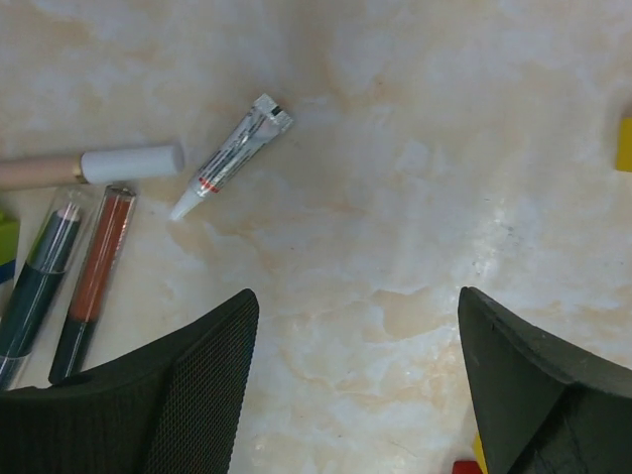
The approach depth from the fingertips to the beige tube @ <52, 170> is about 6cm.
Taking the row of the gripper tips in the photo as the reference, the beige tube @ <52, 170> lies above it.
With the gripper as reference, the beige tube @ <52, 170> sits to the left.
